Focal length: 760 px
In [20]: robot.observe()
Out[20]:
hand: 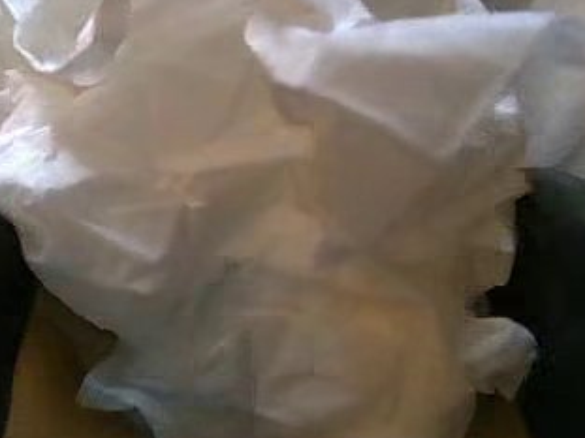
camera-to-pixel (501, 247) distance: 0.088m
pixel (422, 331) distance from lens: 0.086m
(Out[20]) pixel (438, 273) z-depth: 0.086m
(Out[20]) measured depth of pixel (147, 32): 0.077m
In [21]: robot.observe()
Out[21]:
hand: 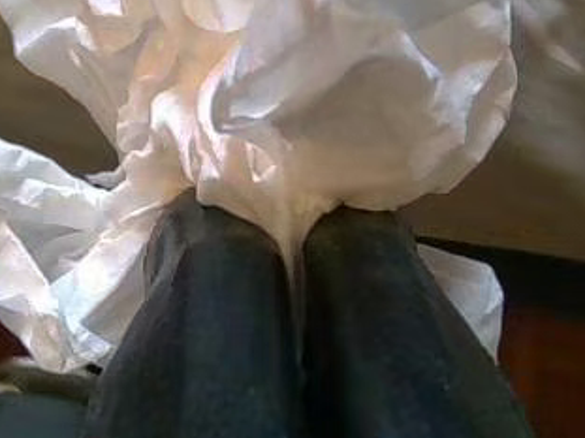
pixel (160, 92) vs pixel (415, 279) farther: pixel (160, 92)
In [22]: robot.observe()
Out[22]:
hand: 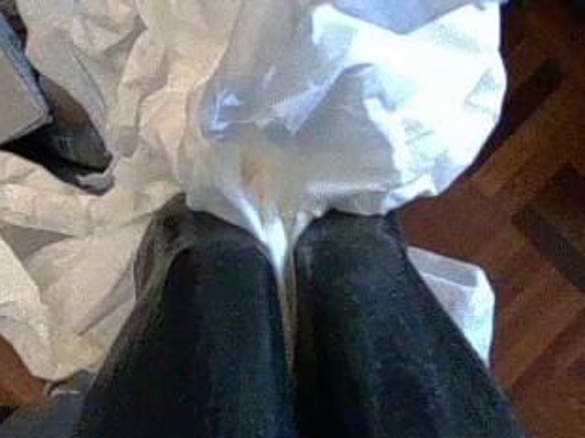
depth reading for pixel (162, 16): 0.098m
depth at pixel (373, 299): 0.069m
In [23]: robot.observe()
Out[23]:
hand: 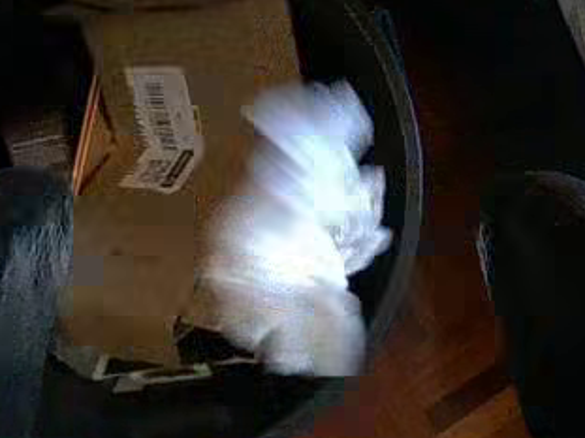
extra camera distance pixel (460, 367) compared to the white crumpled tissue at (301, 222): 0.293m
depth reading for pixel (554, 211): 0.086m
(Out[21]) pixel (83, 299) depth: 0.105m
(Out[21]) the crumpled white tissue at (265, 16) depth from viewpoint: 0.074m
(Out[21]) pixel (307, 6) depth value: 0.070m
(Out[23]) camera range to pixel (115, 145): 0.512m
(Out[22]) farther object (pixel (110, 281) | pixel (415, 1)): pixel (110, 281)
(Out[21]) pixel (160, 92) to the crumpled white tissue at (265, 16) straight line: 0.031m
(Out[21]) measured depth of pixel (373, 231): 0.076m
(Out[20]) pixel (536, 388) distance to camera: 0.087m
